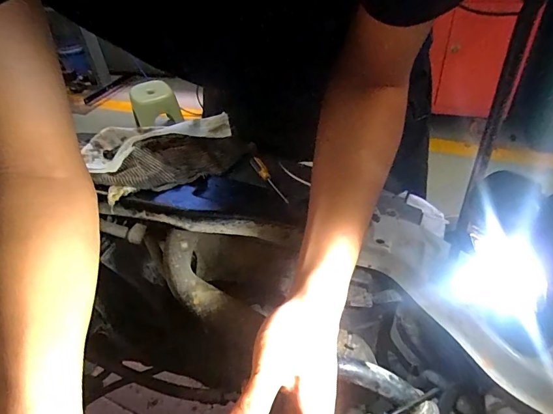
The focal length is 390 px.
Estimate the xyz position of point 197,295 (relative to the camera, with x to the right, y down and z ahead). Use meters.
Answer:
(-0.092, 0.102, 0.450)

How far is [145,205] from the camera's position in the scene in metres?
0.473

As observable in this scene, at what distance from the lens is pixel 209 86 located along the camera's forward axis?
68.4 centimetres

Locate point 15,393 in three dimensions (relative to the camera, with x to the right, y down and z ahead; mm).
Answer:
(-161, 115, 239)

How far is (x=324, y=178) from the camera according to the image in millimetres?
381

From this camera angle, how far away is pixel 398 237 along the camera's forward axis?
1.421 ft

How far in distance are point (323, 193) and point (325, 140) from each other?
0.062 m

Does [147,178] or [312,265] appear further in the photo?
[147,178]

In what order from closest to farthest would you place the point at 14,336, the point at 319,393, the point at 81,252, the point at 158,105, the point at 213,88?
1. the point at 14,336
2. the point at 319,393
3. the point at 81,252
4. the point at 213,88
5. the point at 158,105

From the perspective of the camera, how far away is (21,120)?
0.310m

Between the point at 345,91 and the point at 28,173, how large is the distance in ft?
0.995

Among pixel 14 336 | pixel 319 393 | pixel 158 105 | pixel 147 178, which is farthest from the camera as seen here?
pixel 158 105

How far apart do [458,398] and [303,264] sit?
0.257 metres

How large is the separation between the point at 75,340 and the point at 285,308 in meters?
0.159

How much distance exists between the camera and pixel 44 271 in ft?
0.959

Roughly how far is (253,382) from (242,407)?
0.017 m

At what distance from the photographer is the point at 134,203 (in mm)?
476

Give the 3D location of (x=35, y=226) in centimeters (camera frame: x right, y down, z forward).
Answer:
(-18.9, 1.6, 30.4)

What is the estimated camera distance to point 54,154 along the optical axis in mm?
333

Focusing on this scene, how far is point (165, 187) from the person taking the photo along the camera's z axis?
496 mm

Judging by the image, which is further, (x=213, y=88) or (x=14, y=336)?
(x=213, y=88)

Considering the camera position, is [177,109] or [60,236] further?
[177,109]

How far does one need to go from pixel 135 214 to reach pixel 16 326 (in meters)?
0.231
